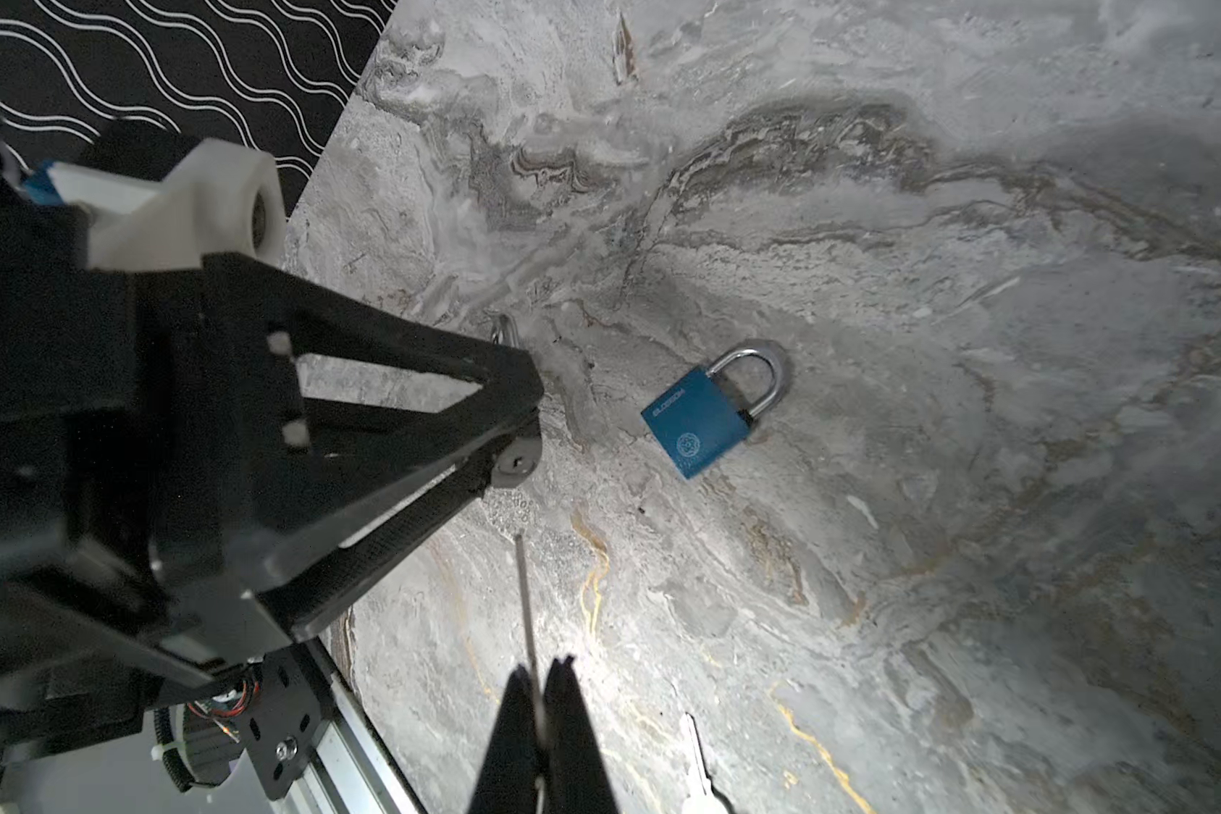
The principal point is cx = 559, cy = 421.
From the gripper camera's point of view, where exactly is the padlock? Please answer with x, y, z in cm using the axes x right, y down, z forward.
7.0, 0.2, 21.8

